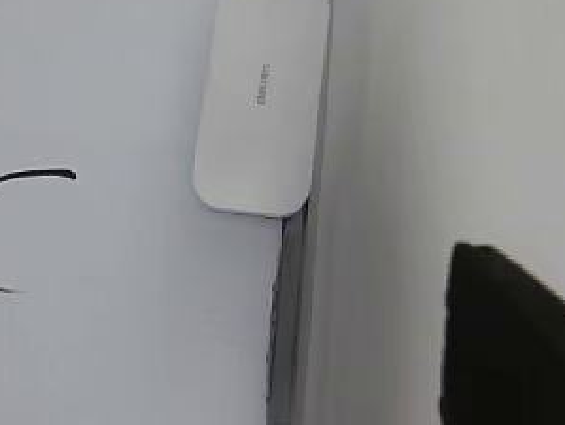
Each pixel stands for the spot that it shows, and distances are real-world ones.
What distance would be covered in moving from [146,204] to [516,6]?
0.246 metres

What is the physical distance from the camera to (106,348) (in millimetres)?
478

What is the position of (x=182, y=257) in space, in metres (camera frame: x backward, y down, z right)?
(-0.492, 0.024, -0.053)

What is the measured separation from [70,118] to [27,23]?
6.6 centimetres

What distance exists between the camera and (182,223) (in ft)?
1.632

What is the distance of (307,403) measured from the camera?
0.481 m

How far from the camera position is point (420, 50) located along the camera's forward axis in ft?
1.763

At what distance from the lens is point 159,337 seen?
48.1 cm

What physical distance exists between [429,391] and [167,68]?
0.730 ft

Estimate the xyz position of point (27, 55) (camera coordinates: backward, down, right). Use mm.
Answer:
(-517, -90, -146)

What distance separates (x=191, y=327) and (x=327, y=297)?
0.073 m

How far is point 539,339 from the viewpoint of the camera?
9.9 centimetres

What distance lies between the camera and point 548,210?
517mm

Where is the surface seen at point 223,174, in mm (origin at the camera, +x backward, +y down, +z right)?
(-480, -19, -30)

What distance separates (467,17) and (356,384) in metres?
0.220

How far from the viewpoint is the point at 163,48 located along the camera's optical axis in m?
0.524

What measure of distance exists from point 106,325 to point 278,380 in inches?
3.62

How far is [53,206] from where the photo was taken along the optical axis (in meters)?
0.495
